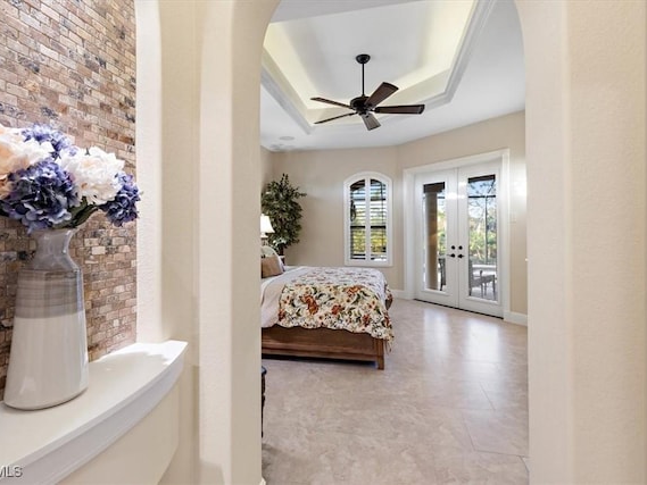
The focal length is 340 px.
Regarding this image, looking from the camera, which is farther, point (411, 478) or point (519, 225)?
point (519, 225)

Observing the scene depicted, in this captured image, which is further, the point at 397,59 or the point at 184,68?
the point at 397,59

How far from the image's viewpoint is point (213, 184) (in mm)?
1321

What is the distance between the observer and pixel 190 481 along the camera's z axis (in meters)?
1.33

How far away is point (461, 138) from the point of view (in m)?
5.69

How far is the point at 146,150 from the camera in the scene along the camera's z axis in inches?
47.4

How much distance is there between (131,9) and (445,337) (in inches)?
171

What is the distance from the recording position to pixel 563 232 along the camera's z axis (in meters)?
1.18

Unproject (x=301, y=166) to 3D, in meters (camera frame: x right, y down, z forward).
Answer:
(-0.47, -1.60, 7.10)

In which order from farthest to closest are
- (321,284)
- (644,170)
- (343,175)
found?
(343,175)
(321,284)
(644,170)

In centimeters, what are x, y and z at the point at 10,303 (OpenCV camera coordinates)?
(-79, 15, 81)

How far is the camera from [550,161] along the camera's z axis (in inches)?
48.3

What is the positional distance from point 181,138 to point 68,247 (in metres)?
0.57

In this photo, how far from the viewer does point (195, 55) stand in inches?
53.1

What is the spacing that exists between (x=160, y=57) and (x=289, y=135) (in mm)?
4811

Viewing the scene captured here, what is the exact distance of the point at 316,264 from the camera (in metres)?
7.10

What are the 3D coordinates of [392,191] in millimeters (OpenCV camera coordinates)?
(1367, -1020, 6832)

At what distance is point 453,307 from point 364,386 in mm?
3593

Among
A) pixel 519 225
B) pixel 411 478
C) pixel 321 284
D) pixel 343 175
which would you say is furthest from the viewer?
pixel 343 175

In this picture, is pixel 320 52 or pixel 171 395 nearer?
pixel 171 395

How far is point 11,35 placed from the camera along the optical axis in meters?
0.81

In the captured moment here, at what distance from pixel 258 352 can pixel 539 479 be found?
1.19 m

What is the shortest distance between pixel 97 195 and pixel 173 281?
0.52 m
